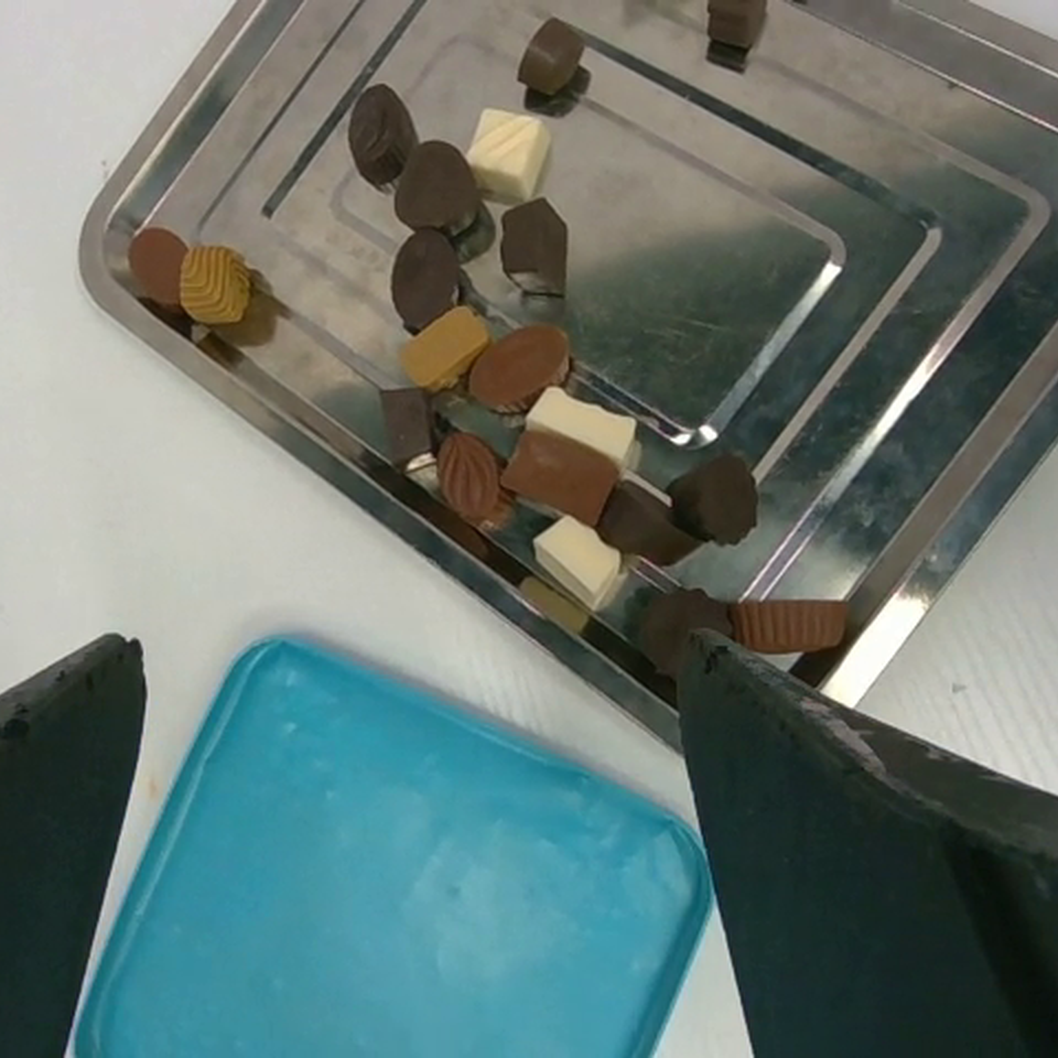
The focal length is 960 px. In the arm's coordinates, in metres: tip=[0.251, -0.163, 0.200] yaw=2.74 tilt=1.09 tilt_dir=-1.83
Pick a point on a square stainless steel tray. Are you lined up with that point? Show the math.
Square stainless steel tray: at (895, 221)
Where the gripper would land, going straight down: (565, 682)
Gap right in the image ≈ 0.118 m
Gap up in the image ≈ 0.151 m
Image right, in the arm's axes = (cos(yaw), sin(yaw)) = (cos(2.74), sin(2.74)) = (-0.920, 0.391)
Image up, in the arm's axes = (-sin(yaw), cos(yaw)) = (-0.391, -0.920)
Move = gap right × image right + gap up × image up = 0.118 × (-0.920, 0.391) + 0.151 × (-0.391, -0.920) = (-0.168, -0.093) m
Target = tip + move = (0.251, -0.163) + (-0.168, -0.093) = (0.083, -0.256) m
Length of the move = √((-0.168)² + (-0.093)²) = 0.192 m
Lined up (within 0.02 m)? 0.192 ≥ 0.02, so no
